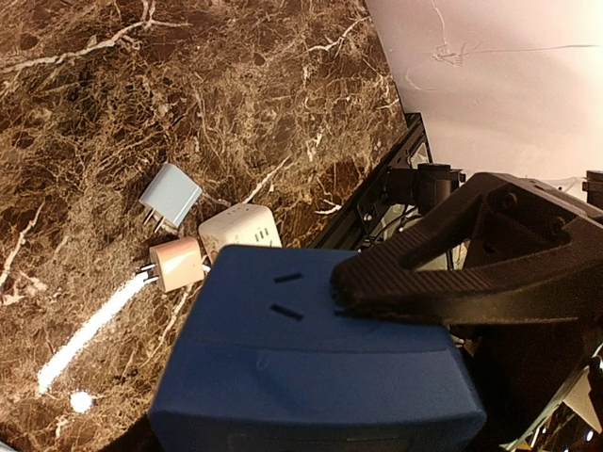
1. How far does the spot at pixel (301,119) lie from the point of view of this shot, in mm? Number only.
399
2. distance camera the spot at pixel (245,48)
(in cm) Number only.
32.5
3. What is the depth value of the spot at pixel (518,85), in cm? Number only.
45.4
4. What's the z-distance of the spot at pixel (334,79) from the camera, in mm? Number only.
433
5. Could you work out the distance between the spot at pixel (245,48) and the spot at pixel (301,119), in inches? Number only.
4.6
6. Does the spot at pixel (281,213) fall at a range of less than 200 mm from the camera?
No.
